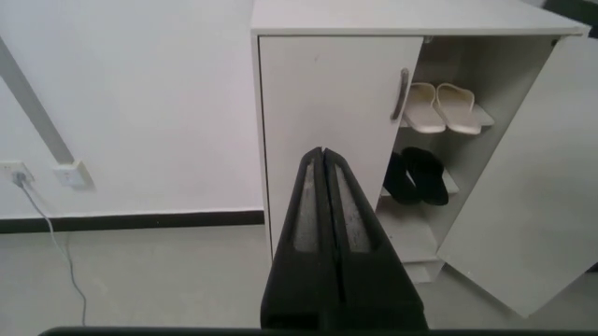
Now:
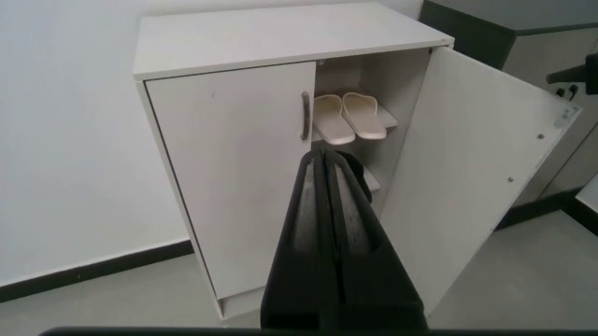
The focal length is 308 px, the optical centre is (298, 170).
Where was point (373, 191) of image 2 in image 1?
[450, 194]
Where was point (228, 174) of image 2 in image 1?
[312, 142]
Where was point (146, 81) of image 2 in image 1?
[260, 37]
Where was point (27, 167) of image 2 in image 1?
[137, 116]
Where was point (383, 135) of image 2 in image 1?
[477, 131]
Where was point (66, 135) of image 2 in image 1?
[172, 92]
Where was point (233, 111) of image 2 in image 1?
[331, 78]
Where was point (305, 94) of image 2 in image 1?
[404, 72]
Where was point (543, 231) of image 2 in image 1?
out of view
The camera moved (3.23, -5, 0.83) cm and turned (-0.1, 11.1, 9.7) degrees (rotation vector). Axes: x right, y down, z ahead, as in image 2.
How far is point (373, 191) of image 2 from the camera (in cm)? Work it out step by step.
In image 1: (450, 194)
Lens distortion: small
With the camera's turn undone = (450, 194) rotated by (0.1, -11.1, -9.7) degrees = (383, 172)
Shift in y = 172 − 191 = -19 px
Pixels from centre = 172 − 170 = 2 px
Depth = (focal length × move down − pixels from centre × move ahead) ÷ shift = (308 × (-5) − 2 × 0.83) ÷ (-19) = (-1540 − 1.66) ÷ (-19) = -1541.66 ÷ (-19) = 81.1 cm
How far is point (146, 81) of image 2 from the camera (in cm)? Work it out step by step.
In image 1: (260, 37)
Lens distortion: small
With the camera's turn undone = (260, 37) rotated by (0.1, -11.1, -9.7) degrees = (174, 43)
Shift in y = 43 − 81 = -38 px
Pixels from centre = 43 − 170 = -127 px
Depth = (focal length × move down − pixels from centre × move ahead) ÷ shift = (308 × (-5) − (-127) × 0.83) ÷ (-38) = (-1540 − (-105.41)) ÷ (-38) = -1434.59 ÷ (-38) = 37.8 cm
